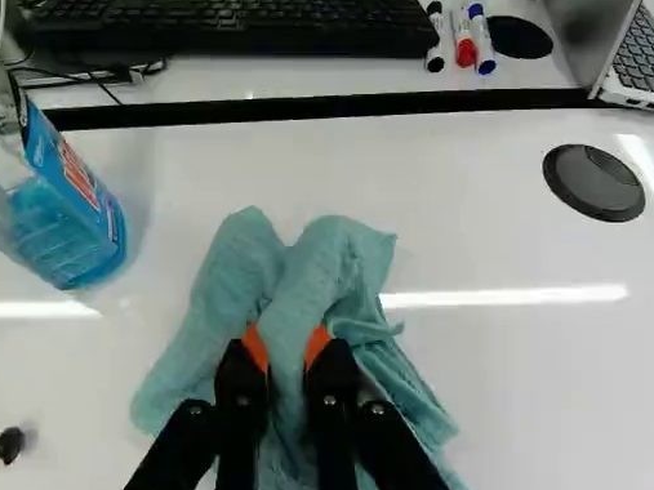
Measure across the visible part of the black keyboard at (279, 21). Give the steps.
Physical size ≈ 41.8 cm
Edges: (31, 18), (431, 23)
Size in the image = √((431 - 31)² + (23 - 18)²) = 400 px
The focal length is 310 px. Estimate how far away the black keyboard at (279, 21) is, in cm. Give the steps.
Distance = focal length · physical size / size in the image = 310 · 41.8 / 400 = 32.4 cm
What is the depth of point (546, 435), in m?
0.186
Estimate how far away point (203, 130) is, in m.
0.296
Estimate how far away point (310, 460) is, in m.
0.134
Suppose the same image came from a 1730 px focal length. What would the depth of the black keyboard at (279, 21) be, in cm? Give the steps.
Distance = focal length · physical size / size in the image = 1730 · 41.8 / 400 = 180.8 cm
